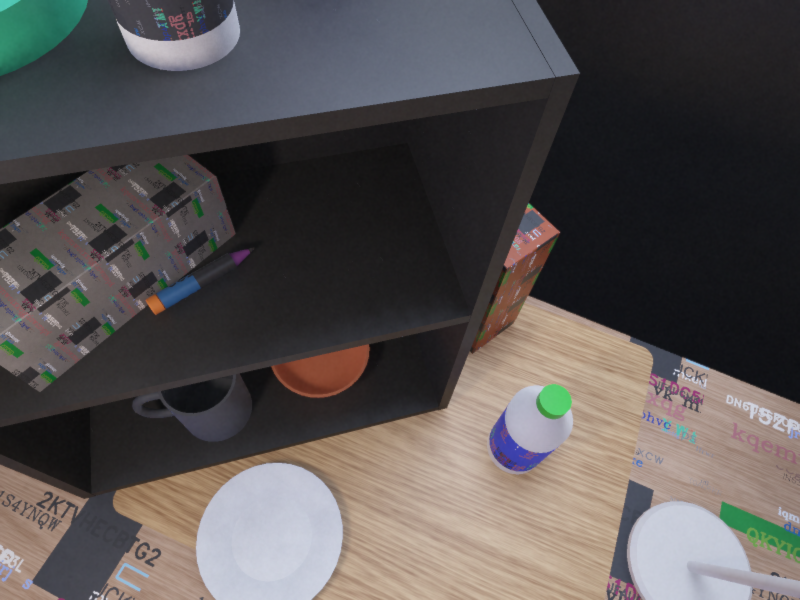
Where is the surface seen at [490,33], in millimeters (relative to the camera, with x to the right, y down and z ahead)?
(44, -129, 276)

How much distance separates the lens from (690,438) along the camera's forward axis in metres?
0.69

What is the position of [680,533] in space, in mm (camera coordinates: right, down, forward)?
(305, 254, 622)

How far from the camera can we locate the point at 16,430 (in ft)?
1.62

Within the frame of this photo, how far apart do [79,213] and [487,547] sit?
0.51 m

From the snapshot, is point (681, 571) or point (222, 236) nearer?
point (222, 236)

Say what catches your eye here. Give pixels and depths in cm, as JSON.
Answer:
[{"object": "plate", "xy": [269, 535], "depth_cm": 61.2}, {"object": "marker", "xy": [196, 280], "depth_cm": 45.9}]

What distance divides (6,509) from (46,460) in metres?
0.14

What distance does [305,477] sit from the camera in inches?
24.87

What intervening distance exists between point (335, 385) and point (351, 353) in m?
0.05

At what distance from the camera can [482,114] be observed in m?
0.36

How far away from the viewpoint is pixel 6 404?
417 mm

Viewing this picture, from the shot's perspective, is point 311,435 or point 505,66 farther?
point 311,435

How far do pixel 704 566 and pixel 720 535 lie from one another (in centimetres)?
7.2

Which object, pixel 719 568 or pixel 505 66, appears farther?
pixel 719 568

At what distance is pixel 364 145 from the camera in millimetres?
549

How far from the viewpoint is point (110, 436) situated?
64.5 cm

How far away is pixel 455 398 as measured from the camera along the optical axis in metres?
0.70
